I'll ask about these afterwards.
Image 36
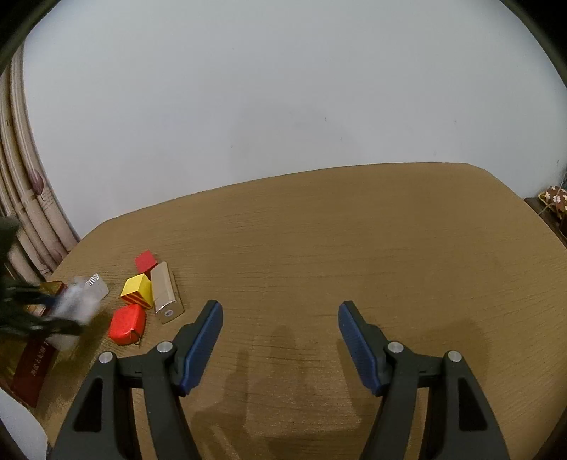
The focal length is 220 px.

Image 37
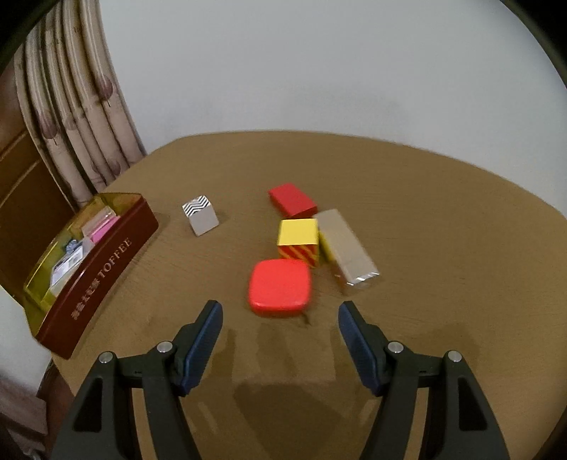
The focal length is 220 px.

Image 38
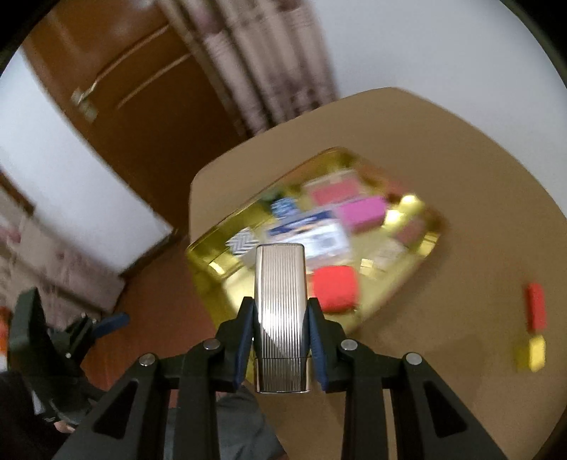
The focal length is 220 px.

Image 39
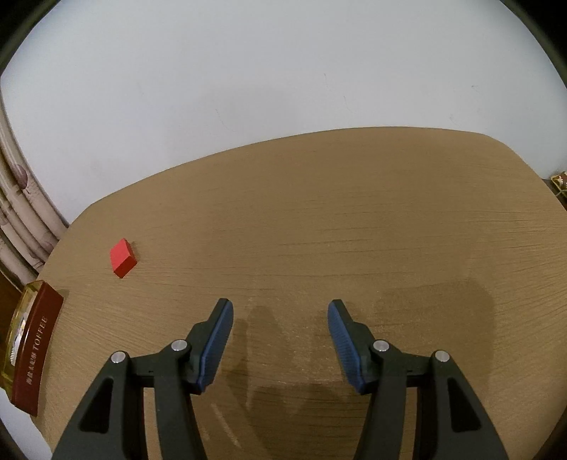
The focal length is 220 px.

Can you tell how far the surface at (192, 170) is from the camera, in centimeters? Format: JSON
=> {"value_cm": 37.6}
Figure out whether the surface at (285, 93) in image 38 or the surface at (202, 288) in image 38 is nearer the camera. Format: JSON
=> {"value": "surface at (202, 288) in image 38"}
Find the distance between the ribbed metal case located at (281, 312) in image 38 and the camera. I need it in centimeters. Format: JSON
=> {"value_cm": 10.5}
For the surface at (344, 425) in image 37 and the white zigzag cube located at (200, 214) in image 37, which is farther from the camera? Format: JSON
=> {"value": "white zigzag cube located at (200, 214) in image 37"}
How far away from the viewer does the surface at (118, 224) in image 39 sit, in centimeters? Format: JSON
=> {"value_cm": 32.7}
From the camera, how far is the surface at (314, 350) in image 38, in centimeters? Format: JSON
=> {"value_cm": 8.5}
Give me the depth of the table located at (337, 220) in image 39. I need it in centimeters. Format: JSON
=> {"value_cm": 19.6}
